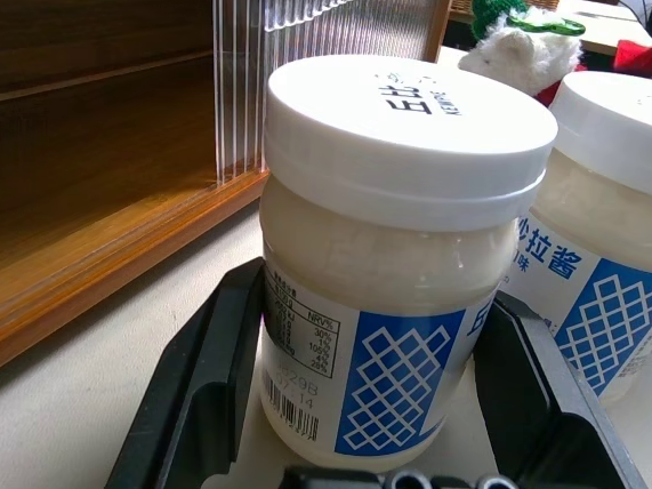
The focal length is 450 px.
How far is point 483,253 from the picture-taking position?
74mm

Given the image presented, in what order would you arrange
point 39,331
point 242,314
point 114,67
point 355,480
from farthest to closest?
point 114,67
point 39,331
point 242,314
point 355,480

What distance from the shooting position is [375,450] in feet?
0.33

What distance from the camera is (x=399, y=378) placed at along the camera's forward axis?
8.6 cm

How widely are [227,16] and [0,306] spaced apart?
4.50 inches

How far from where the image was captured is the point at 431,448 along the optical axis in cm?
11.4

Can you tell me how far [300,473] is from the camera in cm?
5.8

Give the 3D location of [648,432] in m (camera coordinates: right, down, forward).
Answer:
(0.094, 0.055, 0.125)

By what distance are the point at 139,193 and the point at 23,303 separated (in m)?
0.08

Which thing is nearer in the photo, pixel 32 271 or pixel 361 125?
pixel 361 125

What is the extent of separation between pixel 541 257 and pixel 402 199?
0.06 metres

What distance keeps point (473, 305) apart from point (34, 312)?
0.396 ft

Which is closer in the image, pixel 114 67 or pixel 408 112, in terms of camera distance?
pixel 408 112

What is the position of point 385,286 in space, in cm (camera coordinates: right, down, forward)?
(1.0, 0.7, 7.3)

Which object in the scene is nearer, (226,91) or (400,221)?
(400,221)

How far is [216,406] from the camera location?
0.234 feet

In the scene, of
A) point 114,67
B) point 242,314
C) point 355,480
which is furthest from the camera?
point 114,67

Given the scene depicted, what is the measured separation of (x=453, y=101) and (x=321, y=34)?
14.8cm

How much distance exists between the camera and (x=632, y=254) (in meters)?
0.10

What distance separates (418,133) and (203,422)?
0.180ft

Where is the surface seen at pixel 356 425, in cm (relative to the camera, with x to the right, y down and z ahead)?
(0.7, 3.8, 9.5)

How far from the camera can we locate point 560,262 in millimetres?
106

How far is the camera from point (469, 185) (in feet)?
0.21
